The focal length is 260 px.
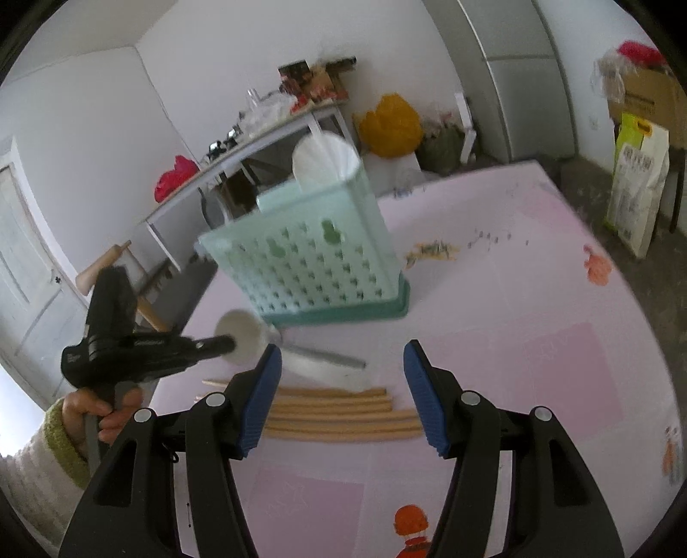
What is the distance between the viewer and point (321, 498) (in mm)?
146

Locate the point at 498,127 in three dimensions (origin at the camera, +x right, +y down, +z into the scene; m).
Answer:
(1.024, -1.009, 1.263)

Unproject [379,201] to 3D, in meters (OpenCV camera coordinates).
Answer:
(0.076, -0.157, 0.485)

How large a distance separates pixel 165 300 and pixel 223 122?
189.3 centimetres

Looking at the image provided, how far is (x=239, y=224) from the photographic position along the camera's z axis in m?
0.228

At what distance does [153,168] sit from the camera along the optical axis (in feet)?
5.663

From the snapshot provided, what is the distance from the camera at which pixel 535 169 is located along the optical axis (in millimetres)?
360

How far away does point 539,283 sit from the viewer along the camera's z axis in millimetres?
202

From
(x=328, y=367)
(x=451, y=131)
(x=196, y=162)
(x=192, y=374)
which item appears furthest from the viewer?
(x=196, y=162)

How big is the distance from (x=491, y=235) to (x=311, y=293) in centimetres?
22.8

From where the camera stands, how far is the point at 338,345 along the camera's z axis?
0.262 metres

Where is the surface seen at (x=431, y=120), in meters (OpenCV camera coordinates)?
(0.670, -1.197, 1.594)

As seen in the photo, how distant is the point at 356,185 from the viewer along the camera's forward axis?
182mm

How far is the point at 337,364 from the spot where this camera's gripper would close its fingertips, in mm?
121

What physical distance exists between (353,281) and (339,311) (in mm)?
44

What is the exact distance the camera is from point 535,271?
0.213 m

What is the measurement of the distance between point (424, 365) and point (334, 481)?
5.22 inches

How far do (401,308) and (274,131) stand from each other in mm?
860

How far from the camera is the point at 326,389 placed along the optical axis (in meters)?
0.222

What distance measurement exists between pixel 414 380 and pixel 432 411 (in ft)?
0.074

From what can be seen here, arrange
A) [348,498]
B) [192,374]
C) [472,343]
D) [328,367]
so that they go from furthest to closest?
1. [192,374]
2. [328,367]
3. [472,343]
4. [348,498]

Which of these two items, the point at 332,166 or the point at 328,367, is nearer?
the point at 332,166

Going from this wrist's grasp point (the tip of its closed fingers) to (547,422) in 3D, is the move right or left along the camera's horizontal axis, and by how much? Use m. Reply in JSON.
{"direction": "right", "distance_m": 0.064}

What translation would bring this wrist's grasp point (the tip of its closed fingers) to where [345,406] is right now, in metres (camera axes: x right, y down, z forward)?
(0.003, 0.064, 0.070)

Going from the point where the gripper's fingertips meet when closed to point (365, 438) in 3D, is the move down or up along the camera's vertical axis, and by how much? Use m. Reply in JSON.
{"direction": "down", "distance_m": 0.079}

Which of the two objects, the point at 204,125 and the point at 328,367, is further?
the point at 204,125

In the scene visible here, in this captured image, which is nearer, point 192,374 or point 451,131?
point 192,374
